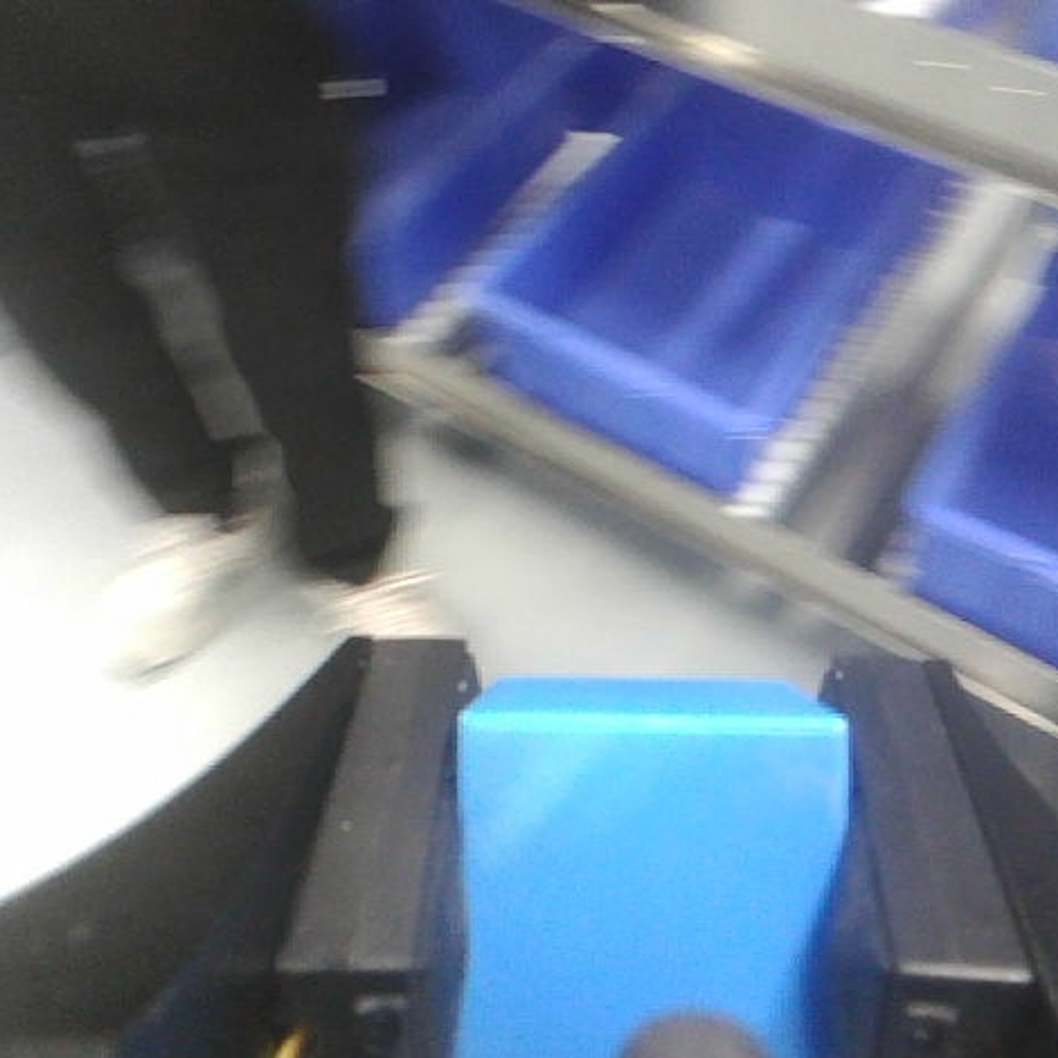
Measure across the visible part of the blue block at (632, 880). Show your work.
Actual span ≈ 3.2 cm
Edge pixels: (465, 878), (830, 884)
Apparent span = √((830 − 465)² + (884 − 878)²) = 365 px
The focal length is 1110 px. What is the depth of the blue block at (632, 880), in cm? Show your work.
Distance = focal length × actual span / apparent span = 1110 × 3.2 / 365 = 9.7 cm
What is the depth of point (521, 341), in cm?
119.1
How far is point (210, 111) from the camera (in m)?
0.835
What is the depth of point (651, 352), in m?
1.338
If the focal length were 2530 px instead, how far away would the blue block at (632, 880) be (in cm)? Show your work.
Distance = focal length × actual span / apparent span = 2530 × 3.2 / 365 = 22.2 cm
